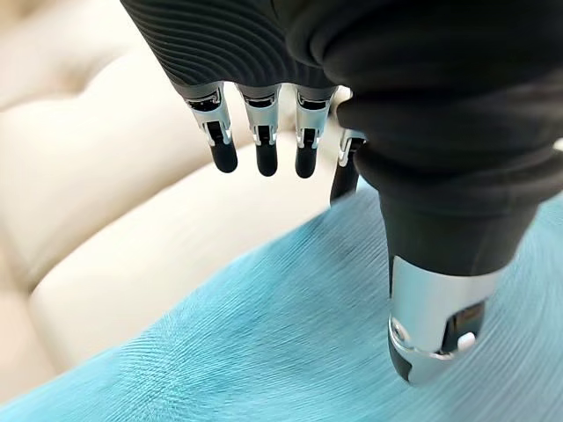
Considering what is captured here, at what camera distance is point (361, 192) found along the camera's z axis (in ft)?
0.57

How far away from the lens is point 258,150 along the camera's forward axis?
0.17 m

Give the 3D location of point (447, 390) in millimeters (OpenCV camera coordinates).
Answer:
(92, 94, 158)

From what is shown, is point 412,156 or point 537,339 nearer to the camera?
point 412,156

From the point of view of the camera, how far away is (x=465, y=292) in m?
0.07

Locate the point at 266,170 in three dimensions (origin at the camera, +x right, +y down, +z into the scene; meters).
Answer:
(-0.012, -0.032, 0.158)

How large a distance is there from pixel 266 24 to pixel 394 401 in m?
0.18

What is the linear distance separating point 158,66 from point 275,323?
0.38 m

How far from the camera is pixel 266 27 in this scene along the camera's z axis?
67 mm

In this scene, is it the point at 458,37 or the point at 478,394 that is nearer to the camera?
the point at 458,37

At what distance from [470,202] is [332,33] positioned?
41mm

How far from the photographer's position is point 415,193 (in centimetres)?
5.4

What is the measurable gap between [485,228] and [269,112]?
0.12 meters

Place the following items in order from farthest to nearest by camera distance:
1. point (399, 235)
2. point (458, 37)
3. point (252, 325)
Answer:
point (252, 325) > point (399, 235) > point (458, 37)

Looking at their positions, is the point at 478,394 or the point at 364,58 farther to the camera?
the point at 478,394

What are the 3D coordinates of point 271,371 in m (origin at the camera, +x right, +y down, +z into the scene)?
(-0.008, 0.072, 0.137)

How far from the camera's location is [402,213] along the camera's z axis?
0.200ft

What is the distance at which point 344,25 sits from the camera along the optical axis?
5.1 cm

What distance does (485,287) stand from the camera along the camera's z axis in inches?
2.52

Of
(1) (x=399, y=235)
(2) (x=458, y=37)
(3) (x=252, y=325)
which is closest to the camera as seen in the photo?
(2) (x=458, y=37)

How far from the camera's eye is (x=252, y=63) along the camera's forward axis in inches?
3.17

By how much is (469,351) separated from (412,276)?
139mm

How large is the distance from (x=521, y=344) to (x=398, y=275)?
0.16 meters
